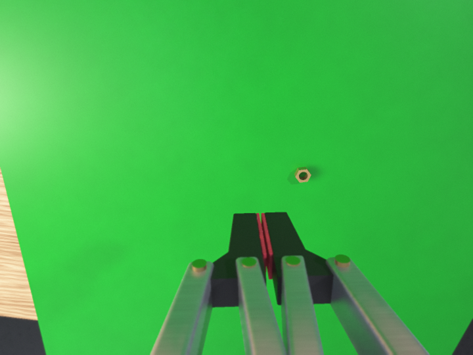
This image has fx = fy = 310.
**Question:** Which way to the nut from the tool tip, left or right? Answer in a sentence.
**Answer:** To bring the tool in line with the nut, nudge it right.

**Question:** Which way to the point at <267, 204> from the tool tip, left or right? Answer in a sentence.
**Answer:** To bring the tool in line with the point at <267, 204>, nudge it right.

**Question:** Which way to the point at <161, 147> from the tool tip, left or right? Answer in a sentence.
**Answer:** To bring the tool in line with the point at <161, 147>, nudge it left.

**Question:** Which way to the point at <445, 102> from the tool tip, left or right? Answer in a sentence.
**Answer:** To bring the tool in line with the point at <445, 102>, nudge it right.

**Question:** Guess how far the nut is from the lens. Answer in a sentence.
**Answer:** The z-distance from the camera to the nut is 22.3 cm.

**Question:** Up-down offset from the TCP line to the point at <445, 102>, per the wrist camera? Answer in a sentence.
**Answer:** The tool-frame vertical offset from the gripper line to the point at <445, 102> comes out to 3.8 cm up.

